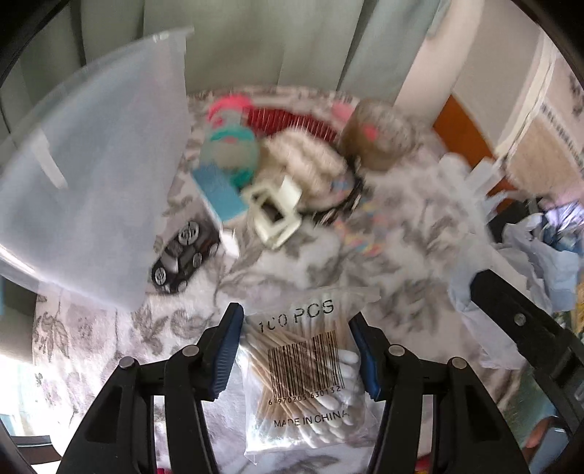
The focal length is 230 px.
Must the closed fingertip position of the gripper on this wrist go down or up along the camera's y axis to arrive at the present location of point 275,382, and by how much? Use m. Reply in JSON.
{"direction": "down", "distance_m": 0.022}

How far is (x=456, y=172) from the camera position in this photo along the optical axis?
0.258m

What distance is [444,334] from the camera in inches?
6.40

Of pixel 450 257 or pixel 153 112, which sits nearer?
pixel 153 112

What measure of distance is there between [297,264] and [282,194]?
2.28 inches

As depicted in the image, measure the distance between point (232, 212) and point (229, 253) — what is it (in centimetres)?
4.9

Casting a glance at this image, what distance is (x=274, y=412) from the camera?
7.9 cm

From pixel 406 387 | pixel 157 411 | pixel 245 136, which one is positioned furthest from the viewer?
pixel 245 136

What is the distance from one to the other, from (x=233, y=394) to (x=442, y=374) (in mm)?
135

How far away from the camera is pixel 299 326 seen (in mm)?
97

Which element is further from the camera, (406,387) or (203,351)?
(203,351)

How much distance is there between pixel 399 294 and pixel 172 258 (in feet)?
0.638

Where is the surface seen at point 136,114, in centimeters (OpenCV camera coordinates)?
(-12.0, -10.5, 11.9)

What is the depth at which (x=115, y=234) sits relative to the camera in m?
0.138

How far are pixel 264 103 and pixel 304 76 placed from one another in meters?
0.094

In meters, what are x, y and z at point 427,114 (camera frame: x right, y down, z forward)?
(0.284, -0.281, 0.337)

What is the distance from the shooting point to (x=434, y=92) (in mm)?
287

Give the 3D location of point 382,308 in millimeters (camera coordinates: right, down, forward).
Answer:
(77, 49, 171)

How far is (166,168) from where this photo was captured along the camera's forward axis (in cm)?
20.2

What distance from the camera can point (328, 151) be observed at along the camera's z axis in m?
0.196

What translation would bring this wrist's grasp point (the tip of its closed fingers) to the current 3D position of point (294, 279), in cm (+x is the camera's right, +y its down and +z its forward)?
(0.3, -1.2, 4.7)

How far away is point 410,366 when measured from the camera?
0.210ft

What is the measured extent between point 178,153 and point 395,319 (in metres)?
0.283

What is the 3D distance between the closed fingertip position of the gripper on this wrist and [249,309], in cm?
4.6

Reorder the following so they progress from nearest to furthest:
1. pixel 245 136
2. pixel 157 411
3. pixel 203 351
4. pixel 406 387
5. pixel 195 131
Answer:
pixel 406 387 < pixel 203 351 < pixel 157 411 < pixel 245 136 < pixel 195 131

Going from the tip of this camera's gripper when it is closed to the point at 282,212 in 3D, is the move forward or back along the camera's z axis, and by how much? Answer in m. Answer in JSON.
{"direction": "forward", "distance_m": 0.044}

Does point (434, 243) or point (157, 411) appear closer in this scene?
point (157, 411)
